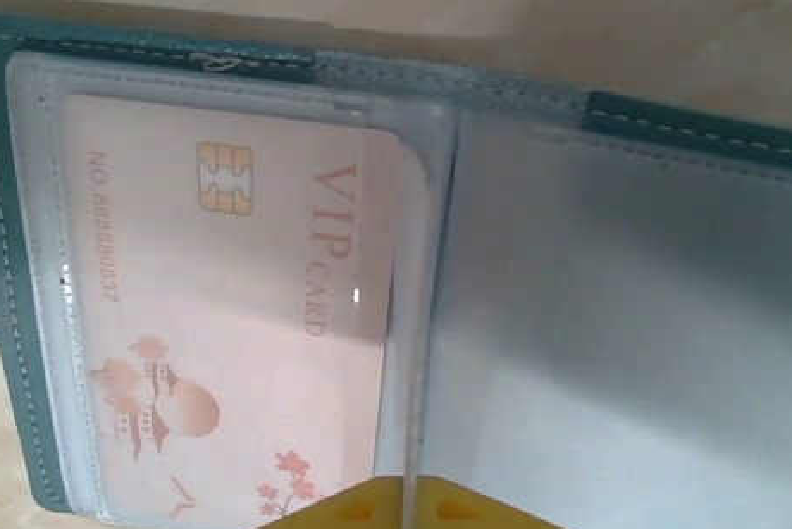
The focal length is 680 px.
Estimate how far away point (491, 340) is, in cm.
11.9
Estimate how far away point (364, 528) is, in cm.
7.5
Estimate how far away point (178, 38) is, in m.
0.108
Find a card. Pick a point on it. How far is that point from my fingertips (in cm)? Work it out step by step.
Where the fingertips would meet: pixel (407, 509), depth ≈ 9.3 cm
Card: pixel (233, 236), depth ≈ 11.3 cm
Ahead = object depth - fingertip depth = 11.3 - 9.3 = 2.0 cm
Right of the fingertips ≈ -2.9 cm
Down from the fingertips ≈ -3.8 cm
Total distance = sqrt(ahead^2 + right^2 + down^2) = sqrt(2.0^2 + (-2.9)^2 + (-3.8)^2) = 5.2 cm
